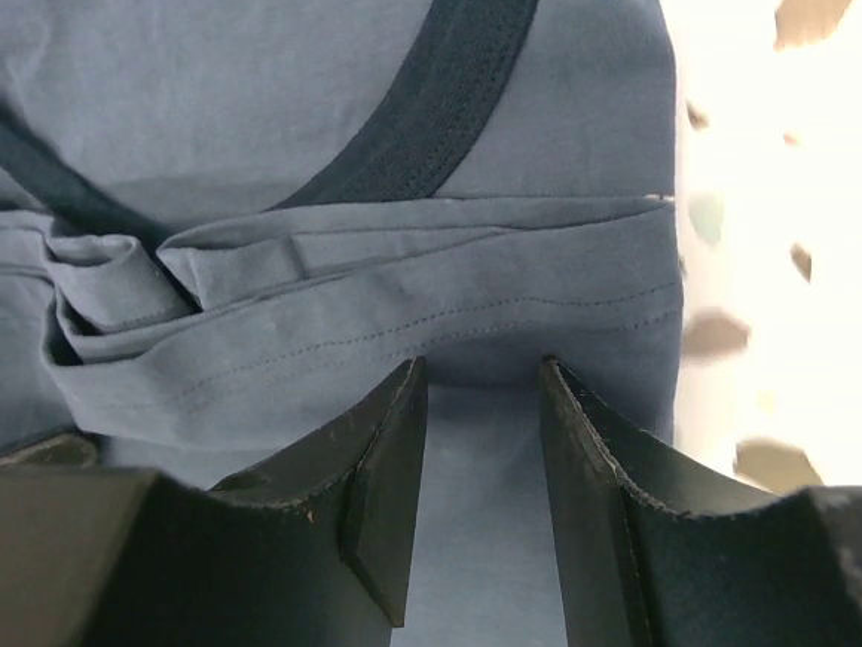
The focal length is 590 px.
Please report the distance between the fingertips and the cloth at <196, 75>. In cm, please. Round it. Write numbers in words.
eleven centimetres

